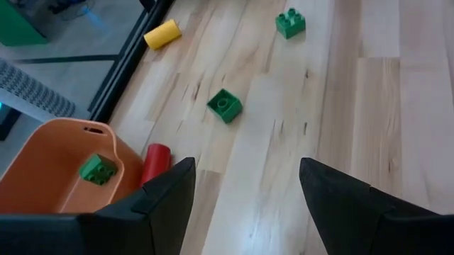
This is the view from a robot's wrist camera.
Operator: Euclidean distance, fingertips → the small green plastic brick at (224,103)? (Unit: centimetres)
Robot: About 20.0 cm straight-line.
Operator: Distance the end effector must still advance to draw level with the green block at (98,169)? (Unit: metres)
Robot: The green block at (98,169) is 0.160 m ahead.
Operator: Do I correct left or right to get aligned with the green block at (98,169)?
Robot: Confirmed: left.
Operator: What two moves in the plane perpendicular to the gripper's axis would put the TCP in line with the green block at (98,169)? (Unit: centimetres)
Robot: The gripper should go 17.8 cm left and 9.2 cm down.
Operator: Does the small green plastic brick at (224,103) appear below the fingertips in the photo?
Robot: No.
